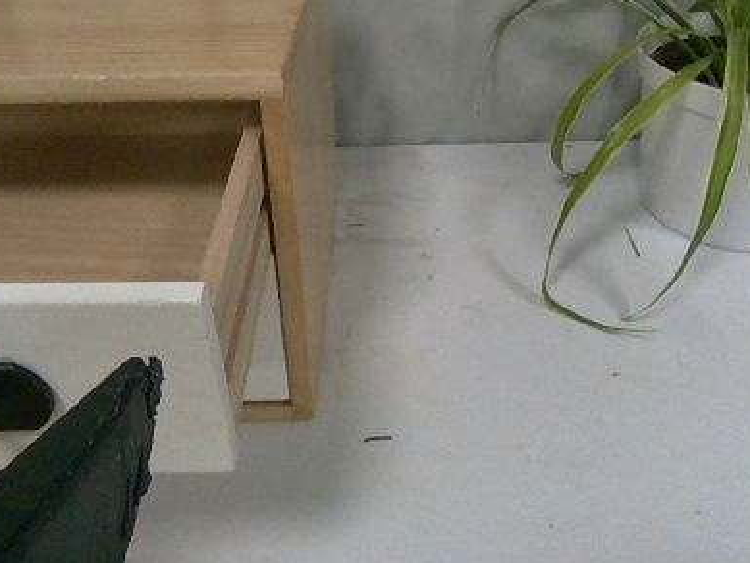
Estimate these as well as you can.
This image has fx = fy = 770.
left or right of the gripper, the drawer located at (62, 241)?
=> My answer: left.
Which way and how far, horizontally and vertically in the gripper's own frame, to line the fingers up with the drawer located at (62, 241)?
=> It's 15.9 cm left and 13.7 cm down.
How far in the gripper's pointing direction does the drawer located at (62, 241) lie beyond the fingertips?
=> Around 23.0 cm to go.
